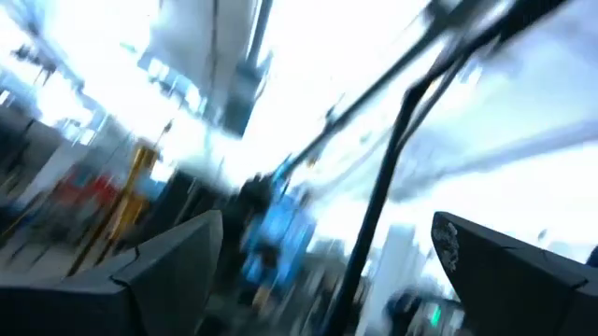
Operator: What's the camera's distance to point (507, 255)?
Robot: Looks like 7.3 centimeters.
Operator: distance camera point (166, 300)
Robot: Point (166, 300) sits about 7.1 centimeters away.
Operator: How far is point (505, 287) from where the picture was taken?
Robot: Looks like 7.4 centimeters.
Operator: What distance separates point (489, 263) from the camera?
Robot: 7.9 centimeters or so.
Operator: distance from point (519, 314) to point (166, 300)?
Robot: About 8.3 centimeters.
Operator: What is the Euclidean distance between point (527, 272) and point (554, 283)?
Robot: ~0.6 centimeters
